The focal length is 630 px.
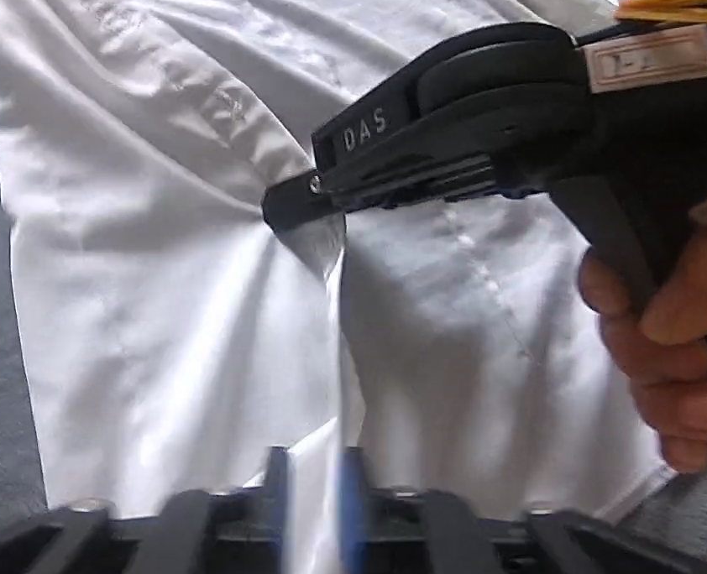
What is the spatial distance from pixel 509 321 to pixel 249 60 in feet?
0.575

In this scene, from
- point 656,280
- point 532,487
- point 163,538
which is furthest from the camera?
point 532,487

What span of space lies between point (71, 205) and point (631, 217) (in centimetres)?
19.5

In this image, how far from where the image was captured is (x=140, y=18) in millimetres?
269

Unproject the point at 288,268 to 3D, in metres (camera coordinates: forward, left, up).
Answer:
(0.240, 0.025, 0.007)

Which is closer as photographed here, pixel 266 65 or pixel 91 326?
pixel 91 326

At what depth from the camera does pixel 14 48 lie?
24.1cm

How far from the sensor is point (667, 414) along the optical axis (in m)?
0.157

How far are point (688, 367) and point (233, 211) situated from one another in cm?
17.6

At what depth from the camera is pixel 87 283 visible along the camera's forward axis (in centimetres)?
20.9

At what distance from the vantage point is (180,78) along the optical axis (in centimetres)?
26.2

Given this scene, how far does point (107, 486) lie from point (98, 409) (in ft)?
0.084

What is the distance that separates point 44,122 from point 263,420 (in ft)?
0.515

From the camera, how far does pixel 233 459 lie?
19.5 centimetres

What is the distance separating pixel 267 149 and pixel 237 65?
60mm

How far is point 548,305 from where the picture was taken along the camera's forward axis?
281 mm

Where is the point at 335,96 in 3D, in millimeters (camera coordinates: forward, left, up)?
(298, 8, 95)

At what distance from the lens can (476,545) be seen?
8.3cm

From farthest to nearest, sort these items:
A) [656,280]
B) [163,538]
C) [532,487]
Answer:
[532,487], [656,280], [163,538]

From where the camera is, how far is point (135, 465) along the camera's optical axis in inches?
7.20

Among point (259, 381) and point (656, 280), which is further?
point (259, 381)

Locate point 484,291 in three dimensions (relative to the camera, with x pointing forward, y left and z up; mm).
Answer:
(271, -58, -2)
